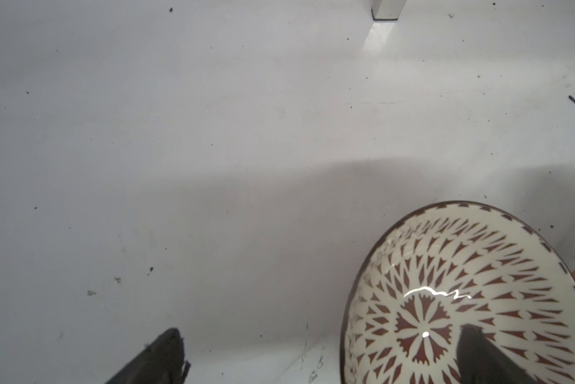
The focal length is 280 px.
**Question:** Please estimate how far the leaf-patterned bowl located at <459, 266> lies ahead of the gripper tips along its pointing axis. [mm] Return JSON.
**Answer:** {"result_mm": 60}

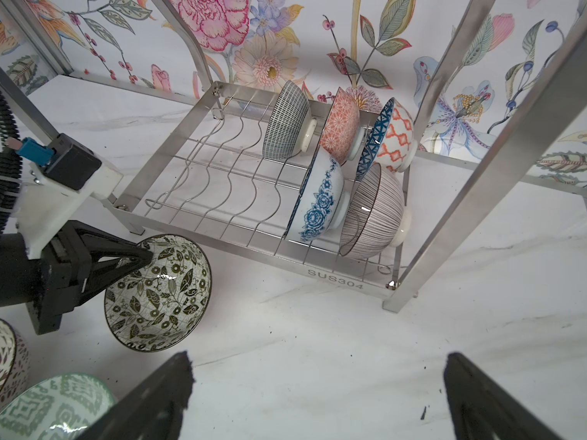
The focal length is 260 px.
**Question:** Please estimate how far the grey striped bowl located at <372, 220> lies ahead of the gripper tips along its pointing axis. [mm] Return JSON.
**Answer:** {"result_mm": 171}

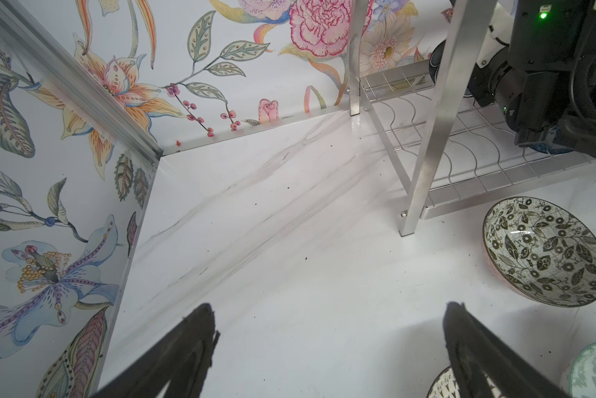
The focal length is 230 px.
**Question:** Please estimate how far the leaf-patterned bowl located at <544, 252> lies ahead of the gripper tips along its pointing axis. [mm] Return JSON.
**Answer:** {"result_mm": 162}

